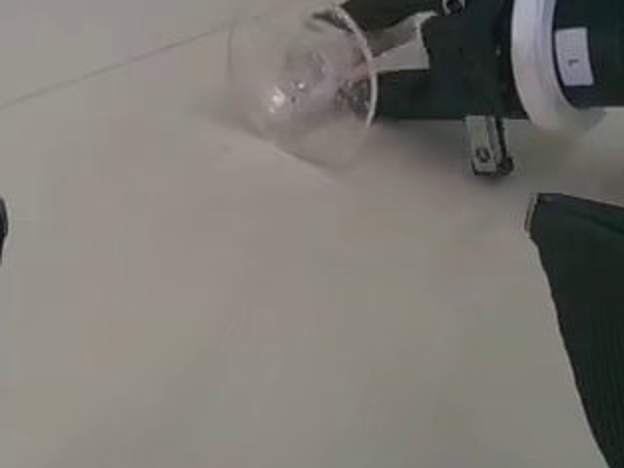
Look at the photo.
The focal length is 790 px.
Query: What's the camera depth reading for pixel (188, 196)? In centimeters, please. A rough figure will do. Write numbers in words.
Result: Twenty-eight centimetres
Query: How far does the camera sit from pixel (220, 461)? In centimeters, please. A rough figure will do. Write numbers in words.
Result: Nineteen centimetres
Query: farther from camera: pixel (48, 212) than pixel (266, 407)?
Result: Yep
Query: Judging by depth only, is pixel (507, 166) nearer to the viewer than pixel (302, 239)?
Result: Nope
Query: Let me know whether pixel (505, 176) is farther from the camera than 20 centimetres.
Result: Yep
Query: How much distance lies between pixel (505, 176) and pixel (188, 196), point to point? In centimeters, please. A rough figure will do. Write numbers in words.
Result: Thirteen centimetres
